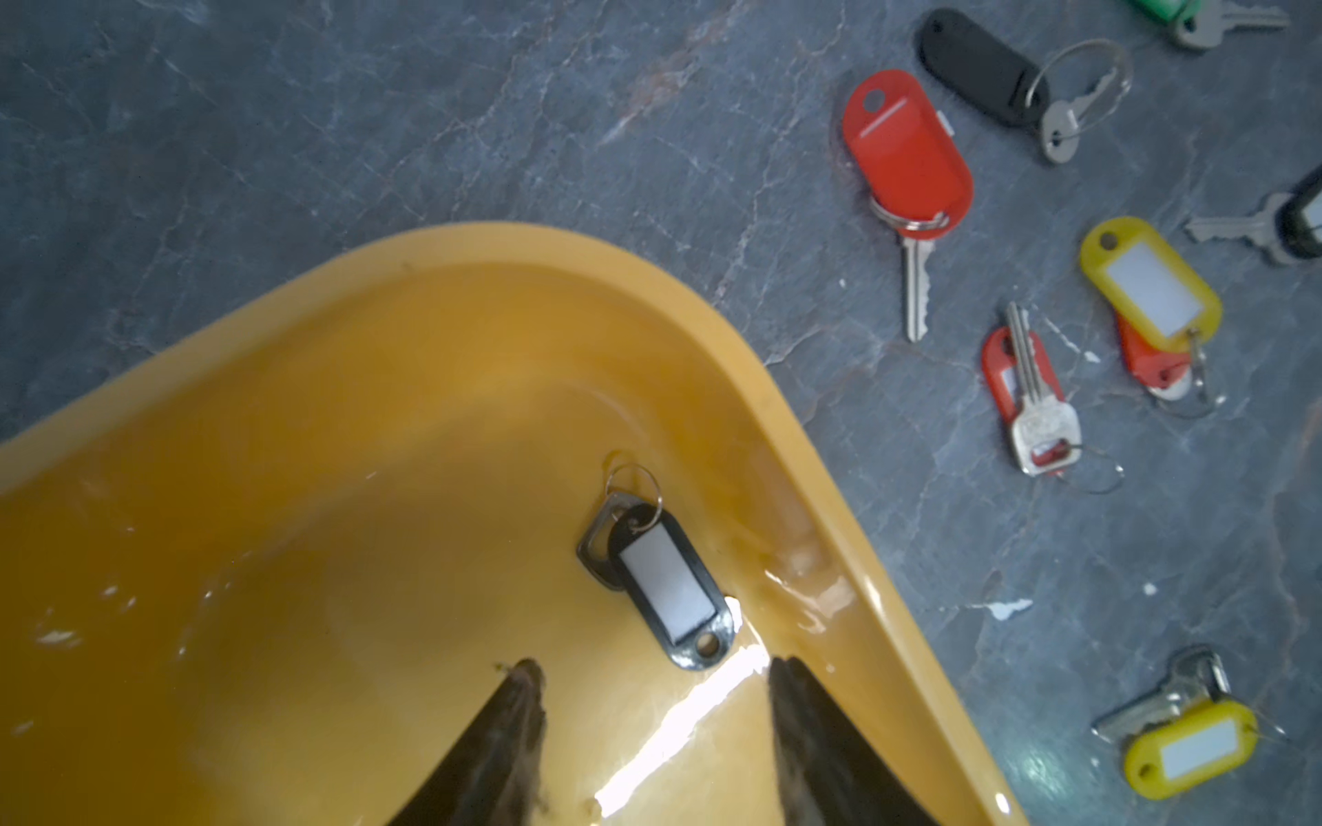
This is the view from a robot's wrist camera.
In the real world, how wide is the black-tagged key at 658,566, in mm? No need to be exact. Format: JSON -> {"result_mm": 22}
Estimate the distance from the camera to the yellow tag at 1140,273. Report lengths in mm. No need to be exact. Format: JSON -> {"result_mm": 154}
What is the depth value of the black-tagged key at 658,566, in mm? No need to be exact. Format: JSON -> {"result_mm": 130}
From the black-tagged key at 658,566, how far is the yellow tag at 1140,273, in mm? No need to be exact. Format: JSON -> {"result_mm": 183}
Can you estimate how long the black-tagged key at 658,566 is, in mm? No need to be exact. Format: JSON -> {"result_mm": 49}
